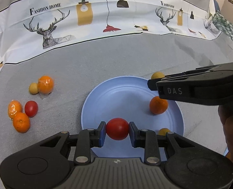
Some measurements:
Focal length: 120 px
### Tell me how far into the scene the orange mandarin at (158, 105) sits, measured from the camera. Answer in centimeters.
22.5 cm

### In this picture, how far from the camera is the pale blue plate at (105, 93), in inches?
9.9 in

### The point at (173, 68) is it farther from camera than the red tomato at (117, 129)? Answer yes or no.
yes

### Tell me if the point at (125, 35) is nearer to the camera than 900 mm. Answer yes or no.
yes

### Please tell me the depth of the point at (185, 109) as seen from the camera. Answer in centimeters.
26.1 cm

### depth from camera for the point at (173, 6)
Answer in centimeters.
52.0 cm

